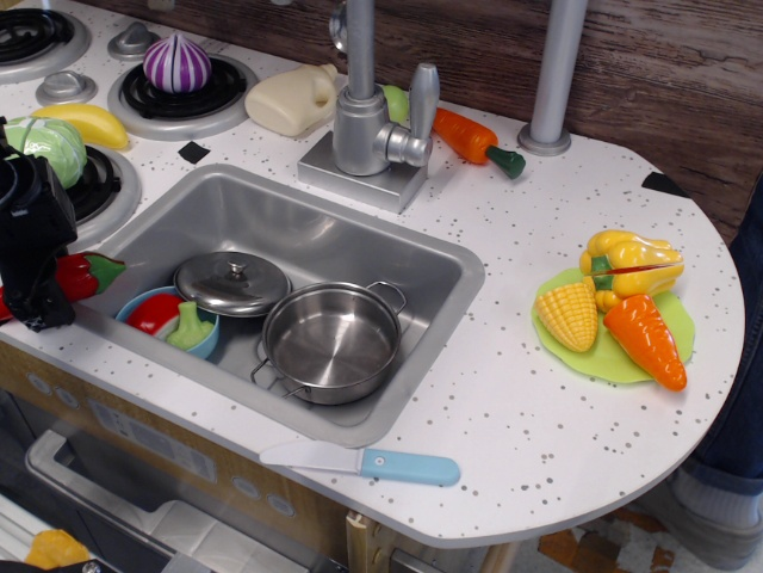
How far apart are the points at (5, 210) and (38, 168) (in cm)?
2.9
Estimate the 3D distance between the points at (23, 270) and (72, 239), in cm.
3.2
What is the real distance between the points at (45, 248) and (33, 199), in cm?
3.8
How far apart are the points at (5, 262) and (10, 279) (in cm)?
1.4
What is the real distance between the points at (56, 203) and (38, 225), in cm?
1.9
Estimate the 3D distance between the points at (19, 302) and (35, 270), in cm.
2.2
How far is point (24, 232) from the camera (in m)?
0.412
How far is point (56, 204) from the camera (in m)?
0.405
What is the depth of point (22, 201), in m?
0.393
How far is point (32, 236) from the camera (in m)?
0.417
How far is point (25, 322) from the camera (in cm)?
42.1
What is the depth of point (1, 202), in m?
0.387
